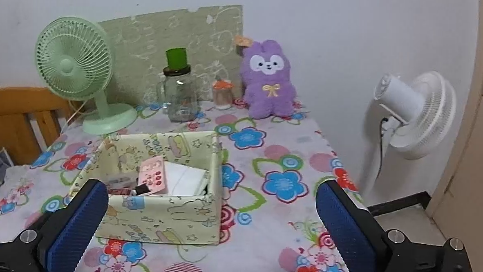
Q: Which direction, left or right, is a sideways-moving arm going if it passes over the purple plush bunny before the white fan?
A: right
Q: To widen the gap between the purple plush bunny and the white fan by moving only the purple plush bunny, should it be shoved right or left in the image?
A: left
